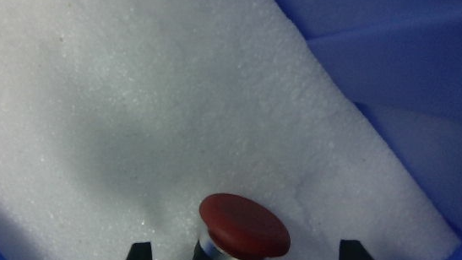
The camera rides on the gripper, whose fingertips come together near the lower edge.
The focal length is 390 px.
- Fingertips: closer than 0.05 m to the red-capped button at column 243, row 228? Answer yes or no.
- Yes
